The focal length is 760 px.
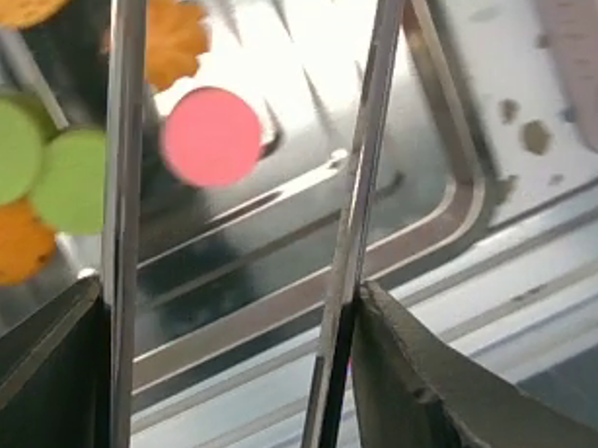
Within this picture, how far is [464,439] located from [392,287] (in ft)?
0.967

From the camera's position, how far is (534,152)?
373mm

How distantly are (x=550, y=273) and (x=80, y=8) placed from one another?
26.4 centimetres

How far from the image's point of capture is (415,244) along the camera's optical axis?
37.0 centimetres

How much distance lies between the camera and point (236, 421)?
1.276 feet

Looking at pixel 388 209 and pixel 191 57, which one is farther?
pixel 388 209

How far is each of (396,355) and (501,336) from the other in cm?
31.7

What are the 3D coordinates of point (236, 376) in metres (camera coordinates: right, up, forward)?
(-0.031, -0.075, 0.380)

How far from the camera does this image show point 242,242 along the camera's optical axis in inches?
13.99

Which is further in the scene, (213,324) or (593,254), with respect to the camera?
(593,254)

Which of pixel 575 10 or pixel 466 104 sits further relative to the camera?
pixel 466 104

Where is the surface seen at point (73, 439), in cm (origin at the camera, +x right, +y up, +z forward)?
(-3.4, -3.3, 11.6)

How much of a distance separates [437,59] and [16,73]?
18.2 centimetres

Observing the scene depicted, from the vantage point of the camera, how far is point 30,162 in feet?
0.992

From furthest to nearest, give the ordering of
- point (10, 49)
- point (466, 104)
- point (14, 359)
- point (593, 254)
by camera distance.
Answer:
point (593, 254) → point (466, 104) → point (10, 49) → point (14, 359)

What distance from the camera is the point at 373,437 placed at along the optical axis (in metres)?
0.121

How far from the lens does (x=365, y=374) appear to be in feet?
0.423

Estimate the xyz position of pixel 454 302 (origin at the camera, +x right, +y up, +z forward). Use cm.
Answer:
(7.9, -3.9, 39.2)

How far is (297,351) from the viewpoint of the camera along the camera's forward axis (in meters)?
0.382

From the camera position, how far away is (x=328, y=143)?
347 mm

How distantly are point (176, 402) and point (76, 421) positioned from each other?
10.56 inches

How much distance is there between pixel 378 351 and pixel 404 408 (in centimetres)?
1.9

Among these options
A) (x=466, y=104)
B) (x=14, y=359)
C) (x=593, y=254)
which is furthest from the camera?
(x=593, y=254)
